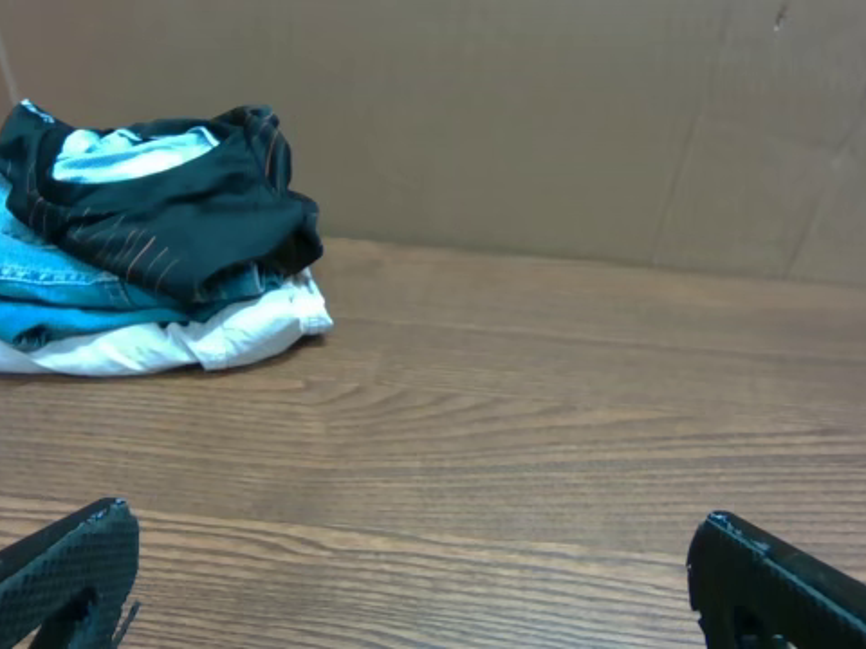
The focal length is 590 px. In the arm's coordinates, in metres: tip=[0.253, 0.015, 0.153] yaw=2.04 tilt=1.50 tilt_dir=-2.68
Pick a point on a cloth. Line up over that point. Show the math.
Cloth: pixel (249, 332)
Spot straight below the gripper: below the image
Error right in the image ≈ -0.102 m
Error up in the image ≈ 0.272 m
Image right, in the arm's axes = (cos(yaw), sin(yaw)) = (cos(2.04), sin(2.04)) = (-0.452, 0.892)
Image up, in the arm's axes = (-sin(yaw), cos(yaw)) = (-0.892, -0.452)
Move = error right × image right + error up × image up = -0.102 × (-0.452, 0.892) + 0.272 × (-0.892, -0.452) = (-0.197, -0.214) m
Target = tip + move = (0.253, 0.015) + (-0.197, -0.214) = (0.056, -0.199) m
Length of the move = √((-0.197)² + (-0.214)²) = 0.291 m
Lined up before moving (within 0.02 m)? 0.291 ≥ 0.02, so no
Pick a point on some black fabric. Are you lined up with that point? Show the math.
Black fabric: pixel (174, 226)
Spot straight below the gripper: below the image
Error right in the image ≈ -0.155 m
Error up in the image ≈ 0.296 m
Image right, in the arm's axes = (cos(yaw), sin(yaw)) = (cos(2.04), sin(2.04)) = (-0.452, 0.892)
Image up, in the arm's axes = (-sin(yaw), cos(yaw)) = (-0.892, -0.452)
Move = error right × image right + error up × image up = -0.155 × (-0.452, 0.892) + 0.296 × (-0.892, -0.452) = (-0.194, -0.272) m
Target = tip + move = (0.253, 0.015) + (-0.194, -0.272) = (0.059, -0.257) m
Length of the move = √((-0.194)² + (-0.272)²) = 0.334 m
Lined up (within 0.02 m)? 0.334 ≥ 0.02, so no
